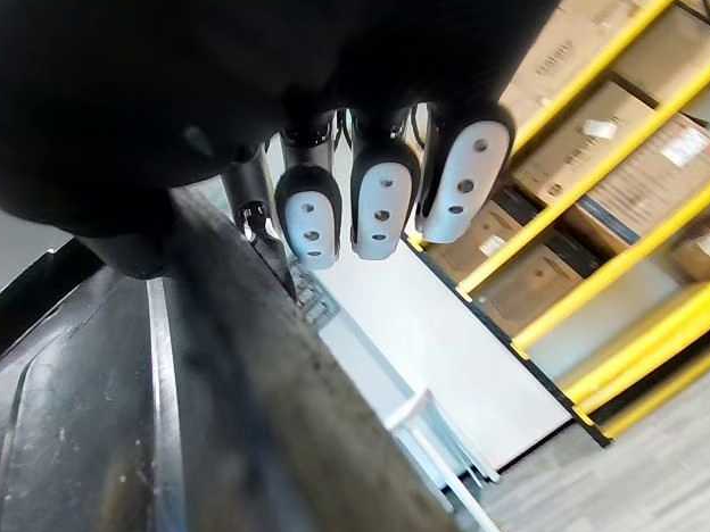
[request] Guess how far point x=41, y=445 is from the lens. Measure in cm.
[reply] 12.7 cm
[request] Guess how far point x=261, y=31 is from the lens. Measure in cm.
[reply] 5.1 cm
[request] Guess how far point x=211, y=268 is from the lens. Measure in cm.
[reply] 9.1 cm
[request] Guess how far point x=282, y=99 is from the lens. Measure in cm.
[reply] 6.2 cm
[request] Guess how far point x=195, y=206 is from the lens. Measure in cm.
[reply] 9.5 cm
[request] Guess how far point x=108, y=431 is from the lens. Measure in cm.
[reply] 10.3 cm
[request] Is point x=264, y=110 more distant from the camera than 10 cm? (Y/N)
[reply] N
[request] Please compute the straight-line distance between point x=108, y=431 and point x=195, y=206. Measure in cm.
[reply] 7.6 cm
